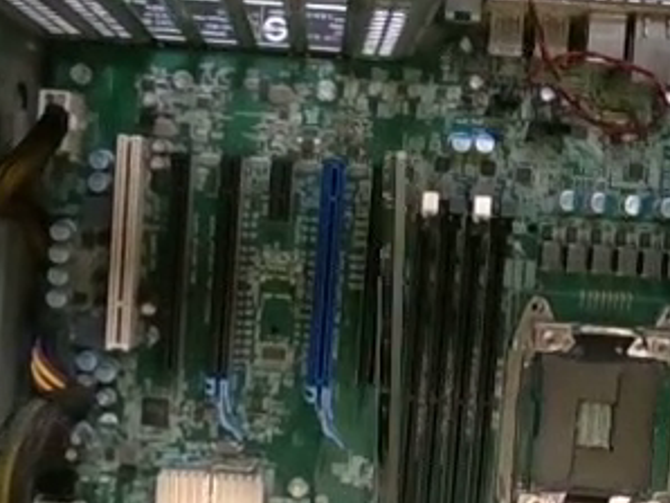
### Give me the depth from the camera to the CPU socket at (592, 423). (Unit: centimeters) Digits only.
37

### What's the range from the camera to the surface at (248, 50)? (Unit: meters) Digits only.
0.36

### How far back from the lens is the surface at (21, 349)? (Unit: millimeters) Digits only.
355

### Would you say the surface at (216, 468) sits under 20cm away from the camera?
no

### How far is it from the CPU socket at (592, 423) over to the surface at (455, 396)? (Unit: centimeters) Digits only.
6

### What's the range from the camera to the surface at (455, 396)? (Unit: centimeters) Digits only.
37

